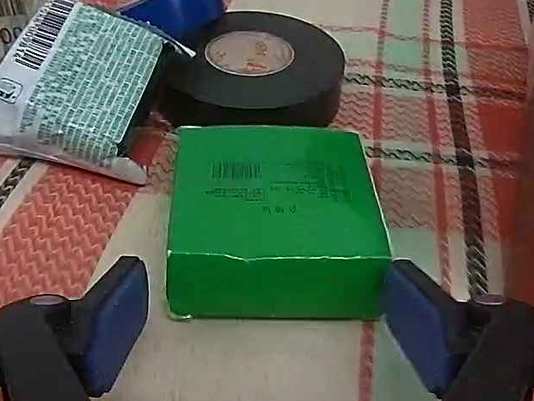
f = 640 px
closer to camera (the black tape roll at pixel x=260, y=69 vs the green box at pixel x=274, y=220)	the green box
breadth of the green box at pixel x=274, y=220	58 mm
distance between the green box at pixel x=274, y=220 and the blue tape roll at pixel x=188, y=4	114 mm
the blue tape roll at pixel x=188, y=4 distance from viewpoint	251 mm
